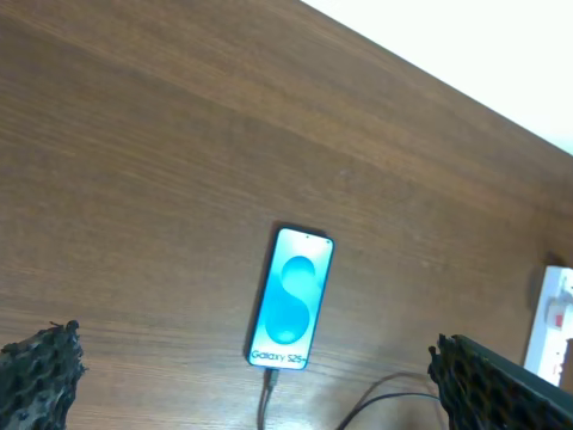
<question>how long is the thing, the phone
[cm] Reply in plain English.</question>
<answer>close to 15.7 cm</answer>
<question>please estimate depth for the phone
[cm] Reply in plain English.</question>
<answer>Its depth is about 44.6 cm.</answer>
